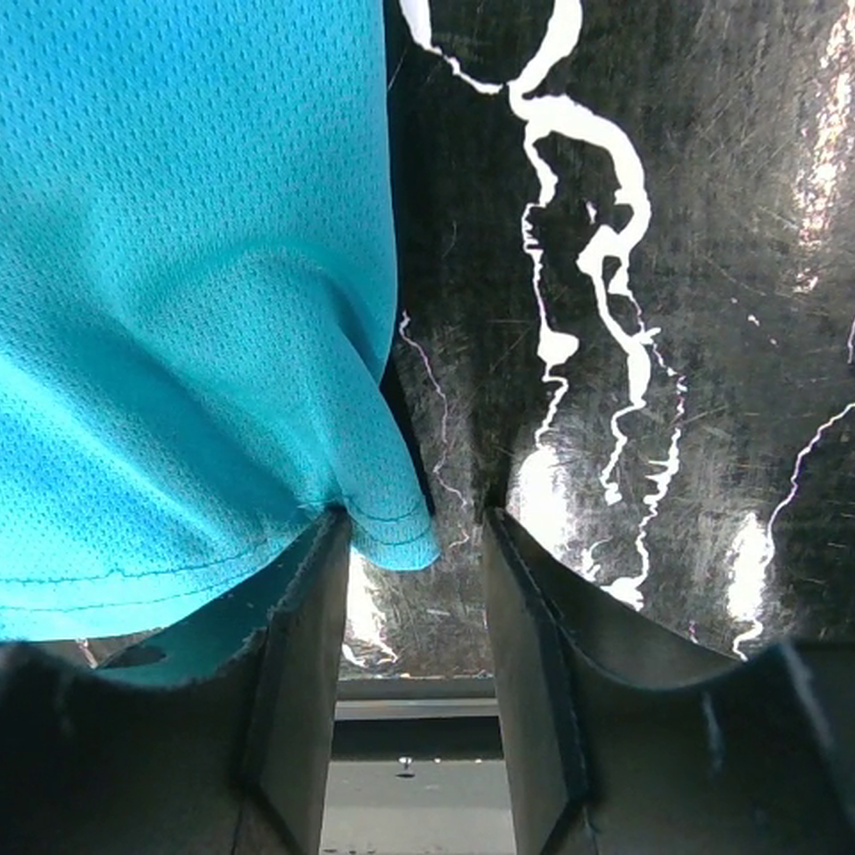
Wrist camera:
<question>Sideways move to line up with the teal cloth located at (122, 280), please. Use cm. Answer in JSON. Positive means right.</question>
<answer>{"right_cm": -4}</answer>
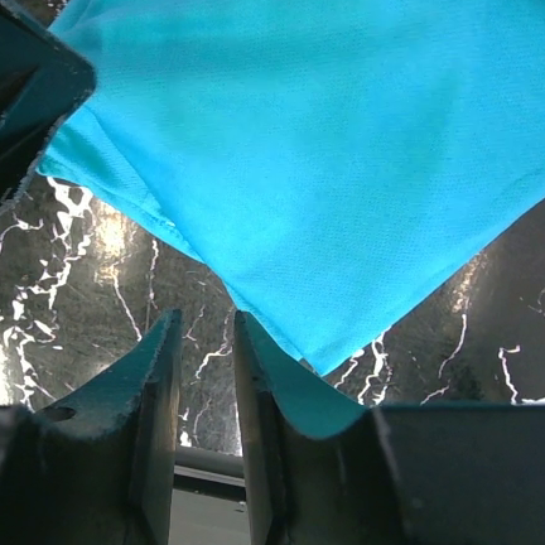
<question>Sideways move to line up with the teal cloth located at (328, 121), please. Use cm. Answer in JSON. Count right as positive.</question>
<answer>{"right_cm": 5}</answer>
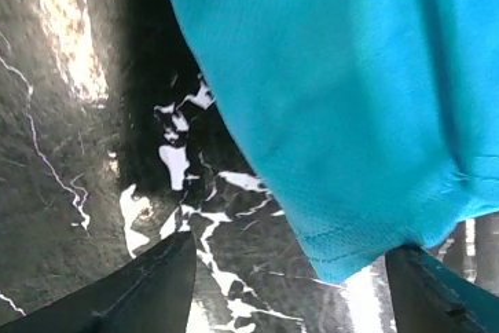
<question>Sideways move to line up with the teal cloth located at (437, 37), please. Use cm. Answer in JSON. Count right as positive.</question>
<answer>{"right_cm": 4}</answer>
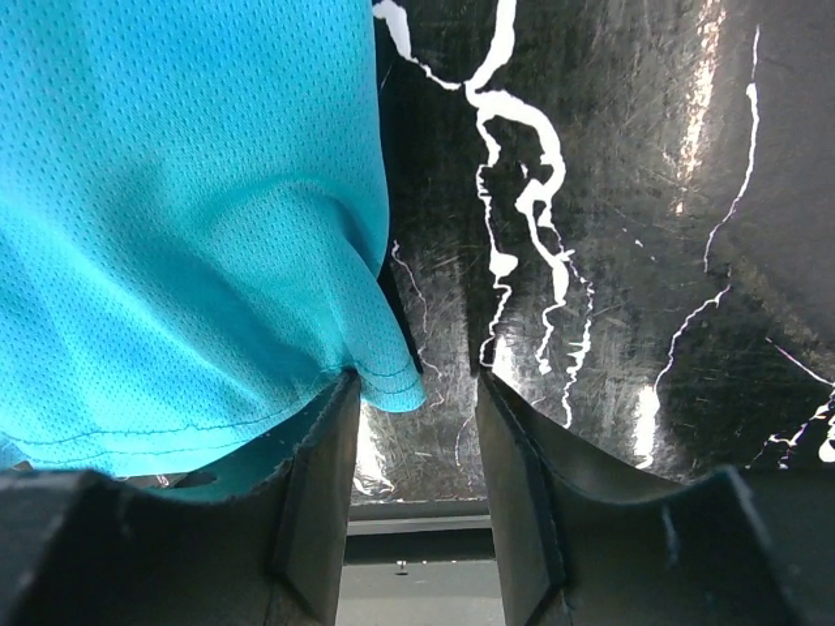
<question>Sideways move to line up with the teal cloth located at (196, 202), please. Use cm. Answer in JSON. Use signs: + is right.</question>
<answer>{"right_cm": -4}</answer>
